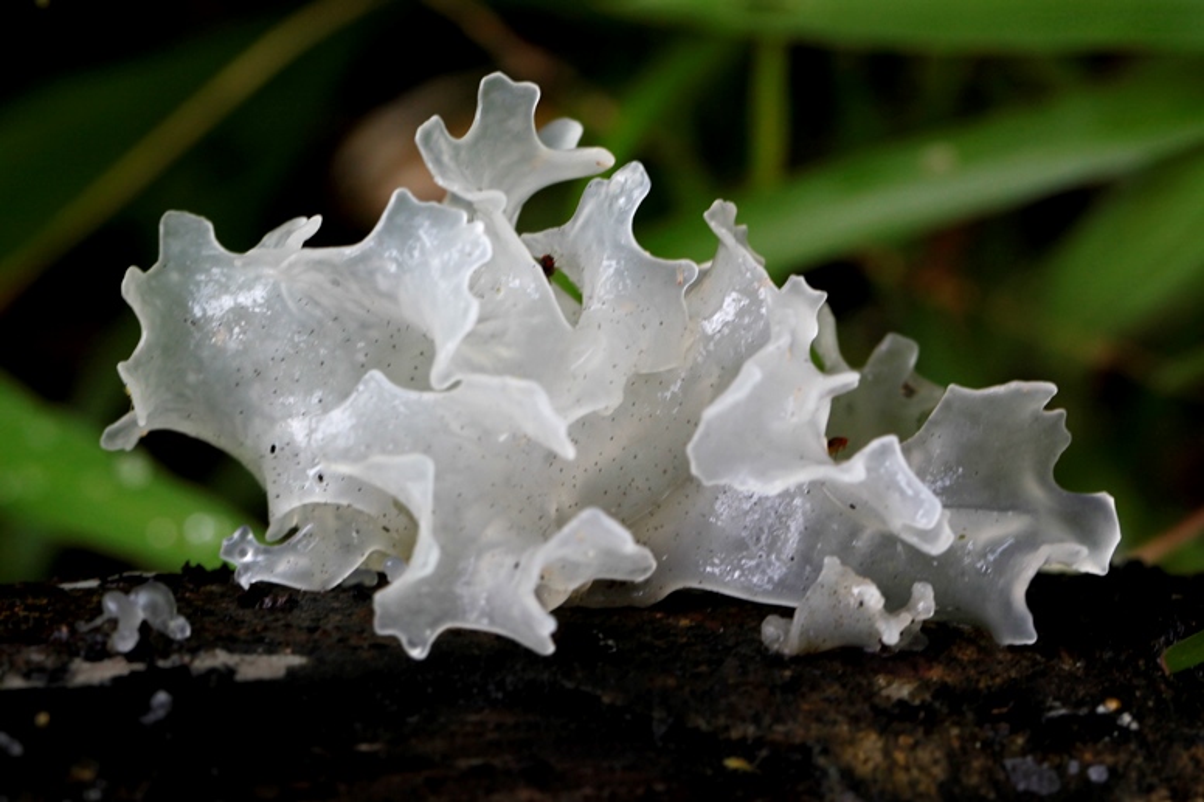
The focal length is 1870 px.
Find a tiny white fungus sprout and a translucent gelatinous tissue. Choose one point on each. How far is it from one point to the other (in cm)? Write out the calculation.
Tiny white fungus sprout: at (138, 611), depth: about 11.2 cm
Translucent gelatinous tissue: at (585, 416), depth: about 11.9 cm
Gap across the image: about 2.9 cm
Depth gap = 11.9 - 11.2 = 0.7 cm
Total distance = sqrt(gap across the image^2 + depth gap^2) = sqrt(2.9^2 + 0.7^2) = 3.0 cm
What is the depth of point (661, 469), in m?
0.121
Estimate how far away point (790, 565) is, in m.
0.119
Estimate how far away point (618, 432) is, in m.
0.120
